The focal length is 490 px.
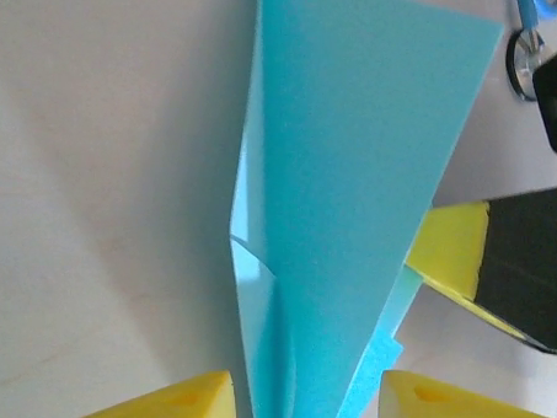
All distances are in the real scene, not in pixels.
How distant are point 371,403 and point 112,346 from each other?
129 mm

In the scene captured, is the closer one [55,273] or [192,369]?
[55,273]

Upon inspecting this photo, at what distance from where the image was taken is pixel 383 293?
143mm

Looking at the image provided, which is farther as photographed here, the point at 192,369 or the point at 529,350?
the point at 529,350

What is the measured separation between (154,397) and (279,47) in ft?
0.374

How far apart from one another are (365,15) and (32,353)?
0.127m

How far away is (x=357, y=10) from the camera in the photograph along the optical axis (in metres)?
0.140

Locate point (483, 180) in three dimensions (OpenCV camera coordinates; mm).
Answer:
(119, -17, 274)

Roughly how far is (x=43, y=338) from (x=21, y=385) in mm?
12

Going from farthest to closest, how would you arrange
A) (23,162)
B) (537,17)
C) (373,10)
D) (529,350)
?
(529,350)
(537,17)
(373,10)
(23,162)

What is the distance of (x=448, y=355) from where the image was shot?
258mm

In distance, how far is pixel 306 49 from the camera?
0.150 meters

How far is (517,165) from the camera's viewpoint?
0.305 meters

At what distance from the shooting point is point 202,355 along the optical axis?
0.505 ft

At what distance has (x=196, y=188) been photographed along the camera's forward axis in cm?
14.9

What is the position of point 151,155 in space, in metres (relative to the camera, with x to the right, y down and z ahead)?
(-0.036, -0.015, 0.139)

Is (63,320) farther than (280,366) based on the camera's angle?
No

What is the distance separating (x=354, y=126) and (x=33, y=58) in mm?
86

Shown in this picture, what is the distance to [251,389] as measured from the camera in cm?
15.8

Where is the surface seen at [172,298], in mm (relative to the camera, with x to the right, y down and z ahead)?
(-32, 27, 146)

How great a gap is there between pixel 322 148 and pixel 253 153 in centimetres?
2.4

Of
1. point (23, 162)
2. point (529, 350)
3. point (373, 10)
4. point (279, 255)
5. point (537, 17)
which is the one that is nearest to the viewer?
point (23, 162)

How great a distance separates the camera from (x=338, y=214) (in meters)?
0.148
